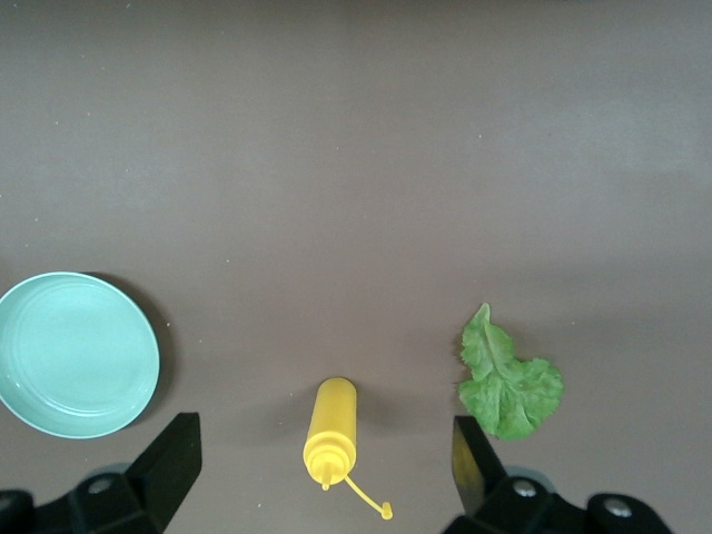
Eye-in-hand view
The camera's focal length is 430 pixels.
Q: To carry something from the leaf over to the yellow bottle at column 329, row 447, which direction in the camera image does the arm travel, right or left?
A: Left.
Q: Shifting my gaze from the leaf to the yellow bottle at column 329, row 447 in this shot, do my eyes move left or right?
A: Left.
